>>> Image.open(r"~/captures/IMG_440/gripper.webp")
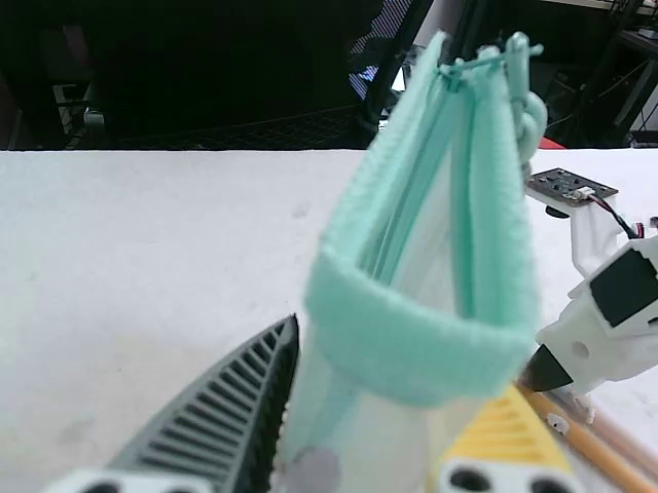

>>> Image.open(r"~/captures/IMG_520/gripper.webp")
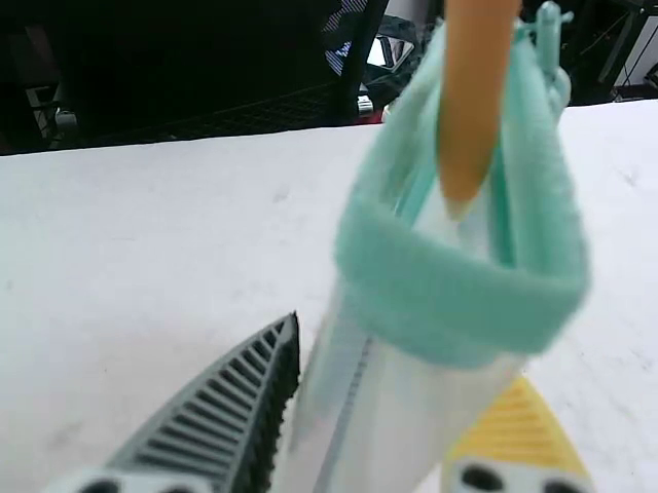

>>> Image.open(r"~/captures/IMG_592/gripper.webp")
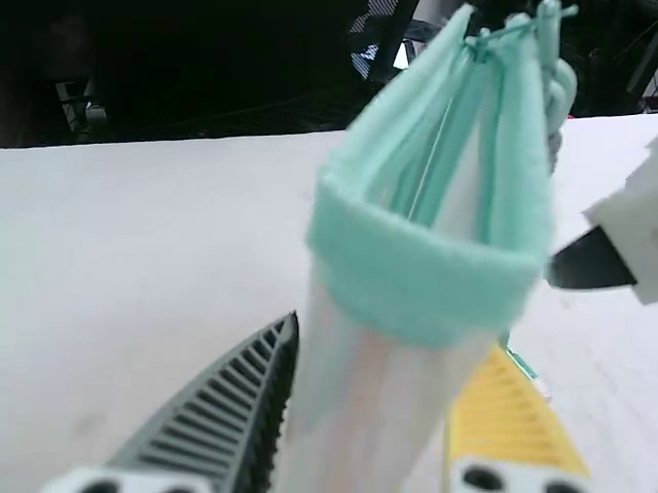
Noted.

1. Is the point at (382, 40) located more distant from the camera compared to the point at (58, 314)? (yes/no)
Yes.
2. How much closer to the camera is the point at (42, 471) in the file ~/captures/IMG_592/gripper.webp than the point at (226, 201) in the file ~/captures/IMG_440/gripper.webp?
17.0 cm.
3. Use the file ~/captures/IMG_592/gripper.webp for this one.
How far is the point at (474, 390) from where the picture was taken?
Approx. 11.6 cm.
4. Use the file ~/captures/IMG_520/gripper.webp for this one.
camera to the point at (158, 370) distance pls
Approx. 25.6 cm.
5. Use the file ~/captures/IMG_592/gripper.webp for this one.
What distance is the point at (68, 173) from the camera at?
Approx. 35.1 cm.
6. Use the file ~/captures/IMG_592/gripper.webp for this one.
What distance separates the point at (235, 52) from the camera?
Approx. 63.4 cm.
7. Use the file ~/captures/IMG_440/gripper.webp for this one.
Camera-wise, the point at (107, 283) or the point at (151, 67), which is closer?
The point at (107, 283).
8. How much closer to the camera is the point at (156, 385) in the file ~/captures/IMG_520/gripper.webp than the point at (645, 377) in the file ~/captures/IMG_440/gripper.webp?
6.7 cm.
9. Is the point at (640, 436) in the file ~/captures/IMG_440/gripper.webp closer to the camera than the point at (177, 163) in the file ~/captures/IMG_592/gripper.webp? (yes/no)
Yes.
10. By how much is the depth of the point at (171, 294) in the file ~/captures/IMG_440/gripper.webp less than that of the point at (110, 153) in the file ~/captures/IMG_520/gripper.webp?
7.2 cm.
